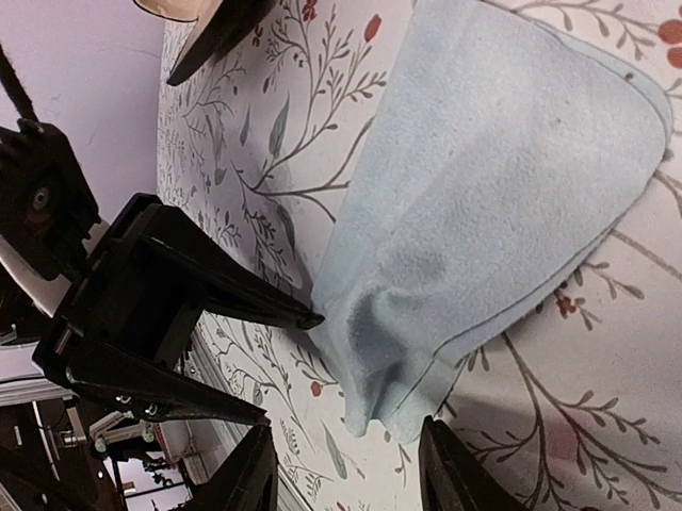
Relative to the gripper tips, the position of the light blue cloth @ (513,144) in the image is higher.
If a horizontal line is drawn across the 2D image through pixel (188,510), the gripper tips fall above it.
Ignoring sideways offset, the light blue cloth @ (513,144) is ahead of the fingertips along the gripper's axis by 1cm.
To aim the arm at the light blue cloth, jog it 4cm right and 8cm up.
